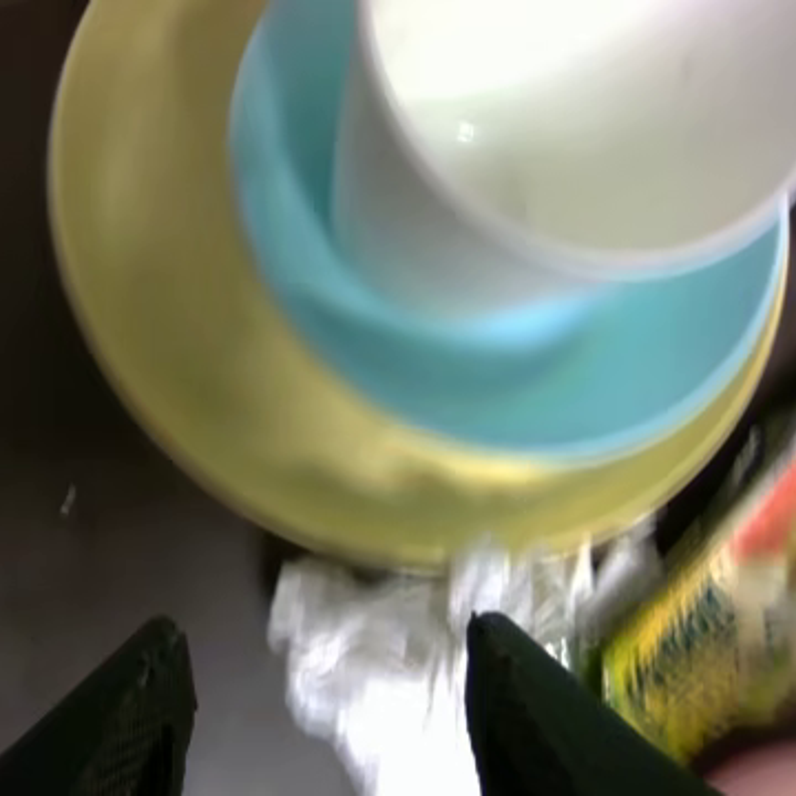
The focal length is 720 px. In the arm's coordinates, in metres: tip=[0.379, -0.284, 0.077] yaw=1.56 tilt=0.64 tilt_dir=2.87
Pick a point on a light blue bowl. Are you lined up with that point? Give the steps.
Light blue bowl: pixel (562, 379)
Going straight down, the gripper lands at: (252, 590)
Gap right in the picture: about 0.063 m
Gap up in the picture: about 0.048 m
Picture right, in the arm's axes = (cos(yaw), sin(yaw)) = (cos(1.56), sin(1.56)) = (0.011, 1.000)
Picture up, in the arm's axes = (-sin(yaw), cos(yaw)) = (-1.000, 0.011)
Move = gap right * picture right + gap up * picture up = 0.063 * (0.011, 1.000) + 0.048 * (-1.000, 0.011) = (-0.047, 0.064) m
New position = tip + move = (0.379, -0.284) + (-0.047, 0.064) = (0.332, -0.220) m
Distance to move = sqrt((-0.047)^2 + 0.064^2) = 0.079 m
Lined up (within 0.02 m)? 0.079 >= 0.02, so no
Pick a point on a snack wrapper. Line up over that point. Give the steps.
Snack wrapper: pixel (728, 648)
Going straight down, the gripper lands at: (252, 590)
Gap right in the picture: about 0.120 m
Gap up in the picture: about -0.016 m
Picture right, in the arm's axes = (cos(yaw), sin(yaw)) = (cos(1.56), sin(1.56)) = (0.011, 1.000)
Picture up, in the arm's axes = (-sin(yaw), cos(yaw)) = (-1.000, 0.011)
Move = gap right * picture right + gap up * picture up = 0.120 * (0.011, 1.000) + (-0.016) * (-1.000, 0.011) = (0.017, 0.120) m
New position = tip + move = (0.379, -0.284) + (0.017, 0.120) = (0.396, -0.164) m
Distance to move = sqrt(0.017^2 + 0.120^2) = 0.121 m
Lined up already (within 0.02 m)? 0.121 >= 0.02, so no
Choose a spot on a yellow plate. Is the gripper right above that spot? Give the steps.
Yellow plate: pixel (350, 483)
Going straight down, the gripper lands at: (252, 590)
Gap right in the picture: about 0.022 m
Gap up in the picture: about 0.025 m
Picture right, in the arm's axes = (cos(yaw), sin(yaw)) = (cos(1.56), sin(1.56)) = (0.011, 1.000)
Picture up, in the arm's axes = (-sin(yaw), cos(yaw)) = (-1.000, 0.011)
Move = gap right * picture right + gap up * picture up = 0.022 * (0.011, 1.000) + 0.025 * (-1.000, 0.011) = (-0.025, 0.022) m
New position = tip + move = (0.379, -0.284) + (-0.025, 0.022) = (0.354, -0.262) m
Distance to move = sqrt((-0.025)^2 + 0.022^2) = 0.033 m
Lined up (within 0.02 m)? 0.033 >= 0.02, so no
